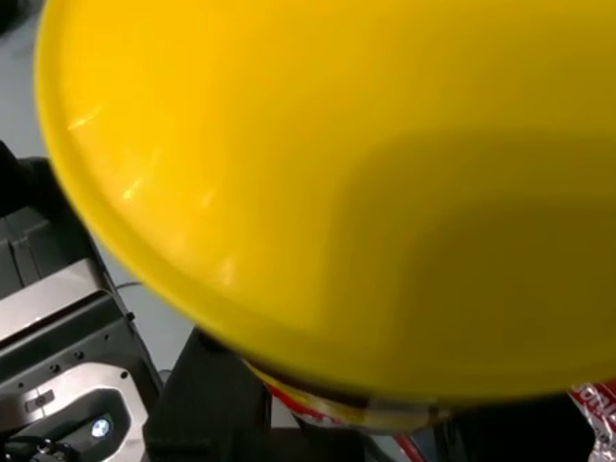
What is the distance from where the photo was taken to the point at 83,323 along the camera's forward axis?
46.2 cm

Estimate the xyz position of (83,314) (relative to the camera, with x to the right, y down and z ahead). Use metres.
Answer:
(-0.232, 0.086, 0.461)

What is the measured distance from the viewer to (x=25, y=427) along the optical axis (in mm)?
420

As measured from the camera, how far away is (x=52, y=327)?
17.79 inches

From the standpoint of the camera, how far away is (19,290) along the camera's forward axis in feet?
1.540

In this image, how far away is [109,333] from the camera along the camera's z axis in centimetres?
46.7

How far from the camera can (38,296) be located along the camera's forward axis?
46.4 cm

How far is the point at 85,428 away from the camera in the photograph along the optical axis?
0.419 meters

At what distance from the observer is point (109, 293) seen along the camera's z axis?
476 millimetres

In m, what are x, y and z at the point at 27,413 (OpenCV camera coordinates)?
(-0.268, 0.175, 0.425)

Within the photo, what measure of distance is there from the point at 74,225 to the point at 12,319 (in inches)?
4.73

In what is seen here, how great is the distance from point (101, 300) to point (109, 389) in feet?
0.304

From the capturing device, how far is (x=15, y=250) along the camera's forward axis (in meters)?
0.494

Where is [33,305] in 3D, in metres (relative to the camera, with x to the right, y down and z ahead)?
(-0.283, 0.077, 0.459)
